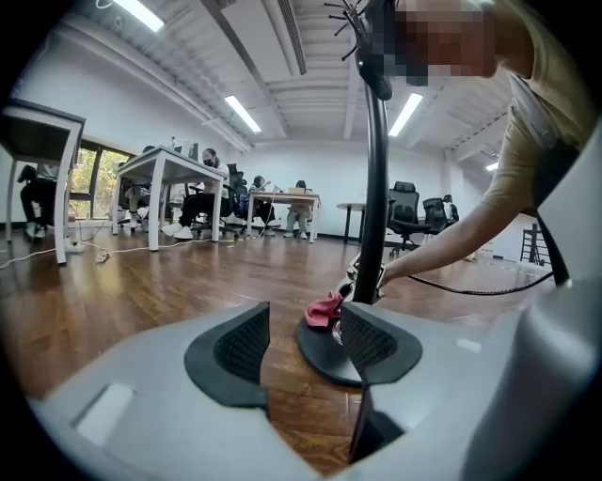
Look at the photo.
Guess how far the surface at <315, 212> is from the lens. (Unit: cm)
211.2 cm

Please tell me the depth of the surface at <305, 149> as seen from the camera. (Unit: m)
3.310 m

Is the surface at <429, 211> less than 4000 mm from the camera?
Yes

